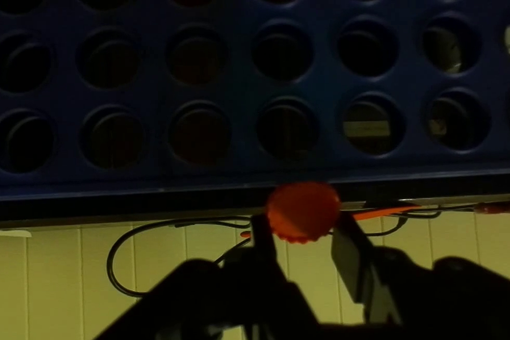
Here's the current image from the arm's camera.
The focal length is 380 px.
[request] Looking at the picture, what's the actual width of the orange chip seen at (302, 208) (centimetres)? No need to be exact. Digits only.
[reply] 3
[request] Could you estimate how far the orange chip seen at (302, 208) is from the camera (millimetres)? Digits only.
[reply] 159
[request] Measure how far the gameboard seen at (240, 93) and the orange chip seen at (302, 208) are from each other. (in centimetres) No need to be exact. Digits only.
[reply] 5
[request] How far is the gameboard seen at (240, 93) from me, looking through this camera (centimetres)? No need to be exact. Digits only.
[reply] 15
